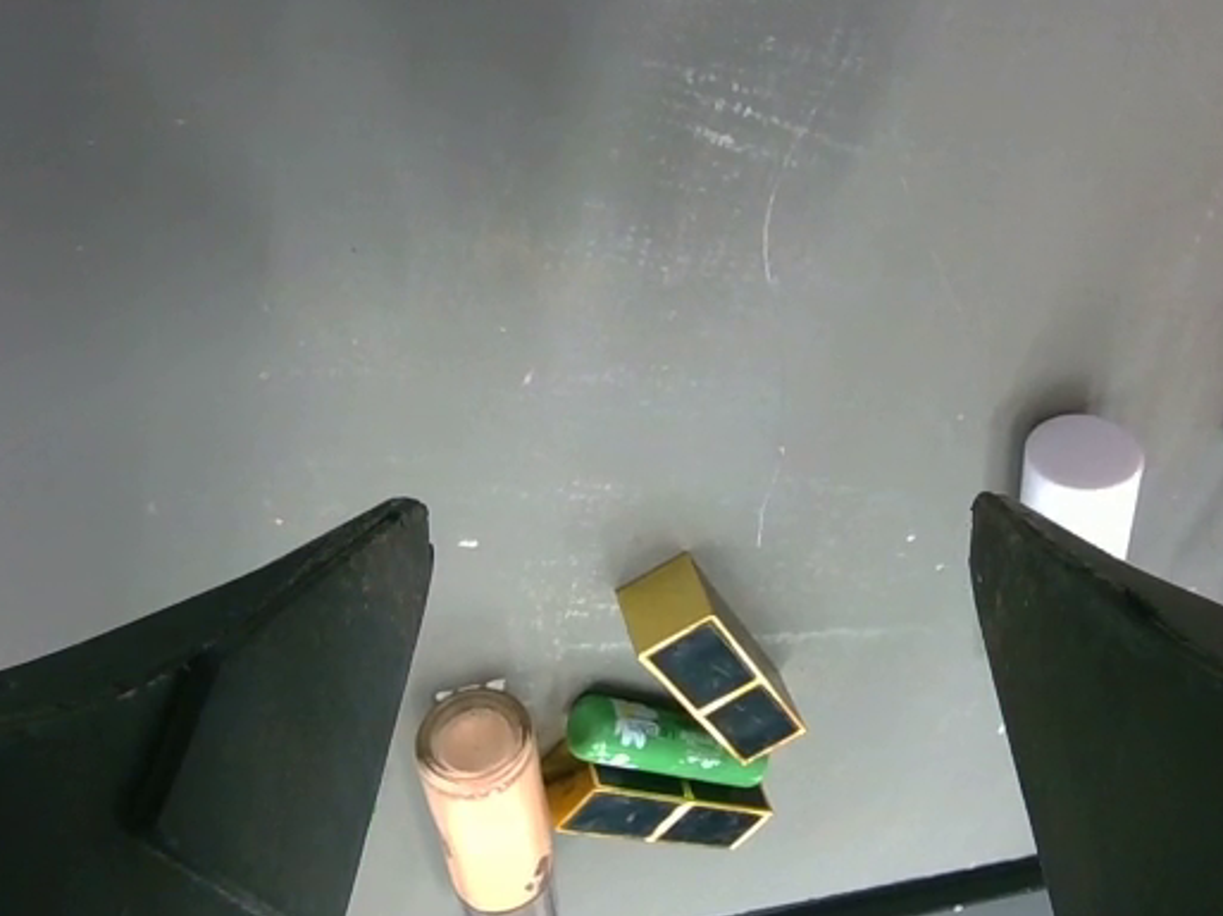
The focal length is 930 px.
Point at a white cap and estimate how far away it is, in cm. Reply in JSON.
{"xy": [1083, 480], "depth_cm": 24.5}
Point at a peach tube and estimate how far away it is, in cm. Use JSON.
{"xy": [489, 802], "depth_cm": 24.0}
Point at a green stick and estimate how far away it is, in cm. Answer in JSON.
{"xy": [666, 740], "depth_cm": 27.4}
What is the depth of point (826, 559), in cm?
27.0
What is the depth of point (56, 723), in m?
0.066
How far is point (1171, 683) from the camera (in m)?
0.082
